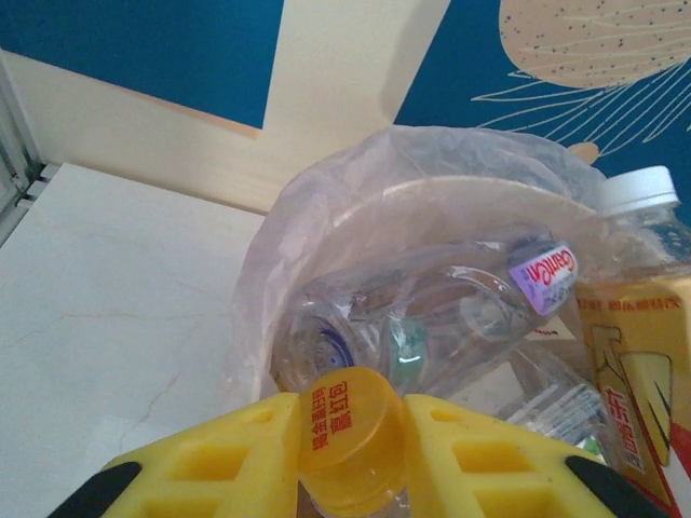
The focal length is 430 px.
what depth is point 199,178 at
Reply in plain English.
Around 20.0 in.
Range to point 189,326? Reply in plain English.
Close to 17.2 in.
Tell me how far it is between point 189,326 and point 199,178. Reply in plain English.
Around 7.2 in.
